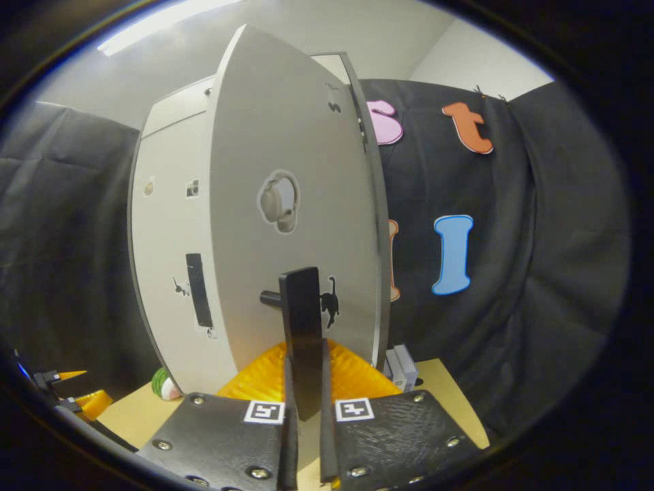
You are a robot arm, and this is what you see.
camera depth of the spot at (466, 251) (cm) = 67
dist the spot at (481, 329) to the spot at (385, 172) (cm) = 83
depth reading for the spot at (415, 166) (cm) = 66
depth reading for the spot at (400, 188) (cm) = 67
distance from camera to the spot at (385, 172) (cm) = 68
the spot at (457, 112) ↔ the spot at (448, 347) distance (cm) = 110
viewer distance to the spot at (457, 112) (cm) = 61
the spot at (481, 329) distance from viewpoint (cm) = 70
